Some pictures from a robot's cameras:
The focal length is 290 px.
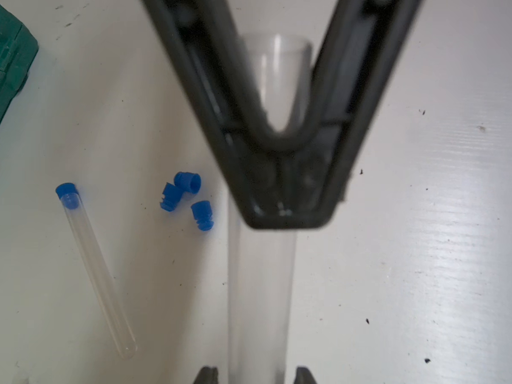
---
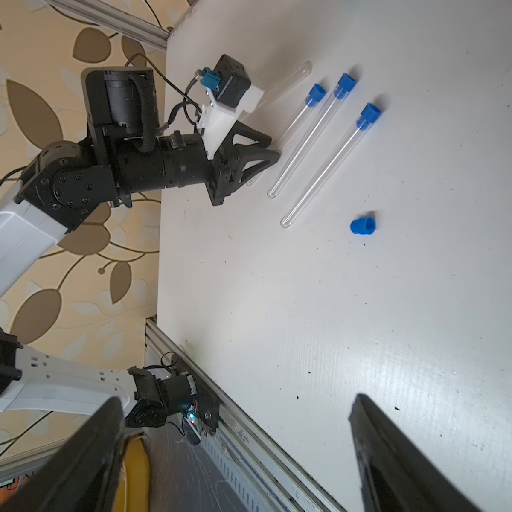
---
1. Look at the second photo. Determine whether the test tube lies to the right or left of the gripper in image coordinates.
Right
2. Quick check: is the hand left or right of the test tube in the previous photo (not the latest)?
Right
